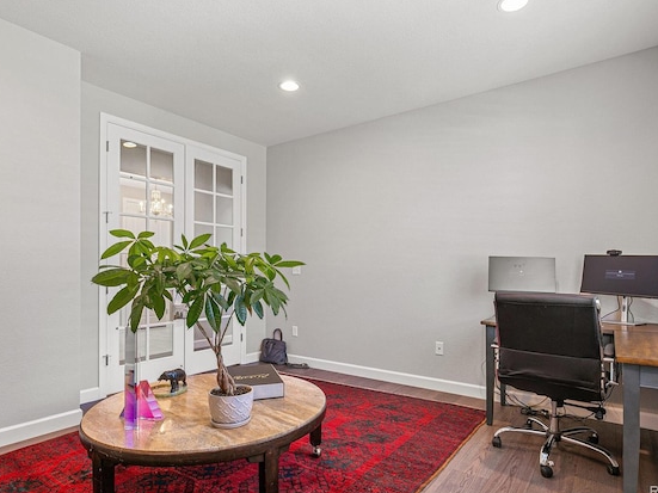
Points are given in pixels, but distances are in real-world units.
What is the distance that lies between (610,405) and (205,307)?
9.34 feet

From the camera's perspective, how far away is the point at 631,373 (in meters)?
1.73

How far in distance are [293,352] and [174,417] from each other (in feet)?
9.77

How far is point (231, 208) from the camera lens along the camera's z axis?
15.6 feet

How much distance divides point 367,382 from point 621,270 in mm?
2309

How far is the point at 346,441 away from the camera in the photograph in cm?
258

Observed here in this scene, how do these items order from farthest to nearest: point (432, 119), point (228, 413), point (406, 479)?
point (432, 119) → point (406, 479) → point (228, 413)

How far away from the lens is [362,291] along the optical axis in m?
4.25

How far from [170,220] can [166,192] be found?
0.86 feet

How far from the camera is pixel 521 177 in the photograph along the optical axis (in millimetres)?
3322

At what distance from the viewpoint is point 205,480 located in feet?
6.93

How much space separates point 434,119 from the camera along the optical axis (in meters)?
3.80

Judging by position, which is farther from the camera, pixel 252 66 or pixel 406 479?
pixel 252 66

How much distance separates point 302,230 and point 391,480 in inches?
120

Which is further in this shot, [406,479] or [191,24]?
[191,24]

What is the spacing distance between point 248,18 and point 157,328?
284 centimetres

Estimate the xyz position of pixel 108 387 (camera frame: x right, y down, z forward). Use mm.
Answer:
(-1789, 1144, 3493)

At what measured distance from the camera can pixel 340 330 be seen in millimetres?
4388

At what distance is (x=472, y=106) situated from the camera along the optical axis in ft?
11.7

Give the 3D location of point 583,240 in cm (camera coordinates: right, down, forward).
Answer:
(187, -4, 302)

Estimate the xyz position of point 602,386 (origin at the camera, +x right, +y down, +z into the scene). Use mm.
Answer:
(1390, 710, 2087)

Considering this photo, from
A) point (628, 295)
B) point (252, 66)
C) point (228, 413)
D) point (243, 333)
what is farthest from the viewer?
point (243, 333)

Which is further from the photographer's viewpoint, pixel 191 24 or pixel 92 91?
pixel 92 91
